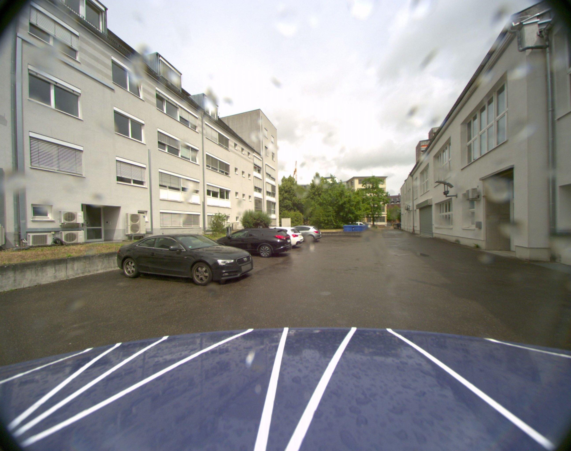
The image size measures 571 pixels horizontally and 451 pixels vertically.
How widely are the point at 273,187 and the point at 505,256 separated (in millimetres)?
31687

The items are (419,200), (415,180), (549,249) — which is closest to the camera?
(549,249)

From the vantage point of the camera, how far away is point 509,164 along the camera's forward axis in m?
7.88

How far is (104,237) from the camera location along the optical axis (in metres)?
13.0

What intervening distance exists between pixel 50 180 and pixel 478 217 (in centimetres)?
2132

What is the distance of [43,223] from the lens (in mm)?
9351

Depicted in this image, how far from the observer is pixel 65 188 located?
1012cm

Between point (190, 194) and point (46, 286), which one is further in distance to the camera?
point (190, 194)

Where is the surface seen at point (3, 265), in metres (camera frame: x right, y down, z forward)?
(-8.05, 1.06, 5.69)

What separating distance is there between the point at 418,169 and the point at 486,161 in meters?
17.4

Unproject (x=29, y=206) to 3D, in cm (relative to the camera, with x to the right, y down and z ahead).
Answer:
(-1152, -94, 898)

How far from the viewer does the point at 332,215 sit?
101 feet

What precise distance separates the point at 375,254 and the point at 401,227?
42.0 metres

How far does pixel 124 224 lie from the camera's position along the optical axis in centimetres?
1266

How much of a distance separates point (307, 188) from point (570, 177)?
52.9 m

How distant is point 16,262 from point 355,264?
11148 mm

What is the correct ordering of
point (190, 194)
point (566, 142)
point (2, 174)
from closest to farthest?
point (566, 142) < point (2, 174) < point (190, 194)

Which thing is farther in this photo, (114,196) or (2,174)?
(114,196)

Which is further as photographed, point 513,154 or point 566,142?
point 513,154

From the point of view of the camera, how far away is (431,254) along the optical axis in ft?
33.3

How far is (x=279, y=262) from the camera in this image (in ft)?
30.2

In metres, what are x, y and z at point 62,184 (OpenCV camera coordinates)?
(-11.19, -2.15, 10.02)

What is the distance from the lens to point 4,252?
788 centimetres
